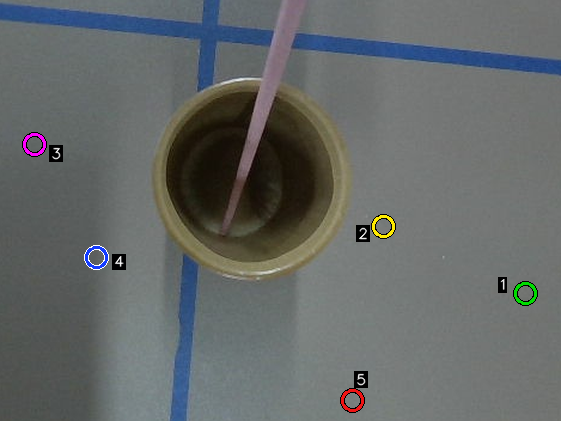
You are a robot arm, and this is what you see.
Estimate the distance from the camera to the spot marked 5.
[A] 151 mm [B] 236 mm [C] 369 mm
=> [C] 369 mm
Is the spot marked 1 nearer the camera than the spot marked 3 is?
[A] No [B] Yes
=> [A] No
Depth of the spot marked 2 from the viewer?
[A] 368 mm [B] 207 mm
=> [A] 368 mm
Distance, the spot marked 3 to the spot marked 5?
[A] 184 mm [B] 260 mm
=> [B] 260 mm
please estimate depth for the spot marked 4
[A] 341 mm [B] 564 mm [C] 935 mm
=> [A] 341 mm
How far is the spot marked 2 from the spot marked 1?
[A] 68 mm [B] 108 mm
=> [B] 108 mm
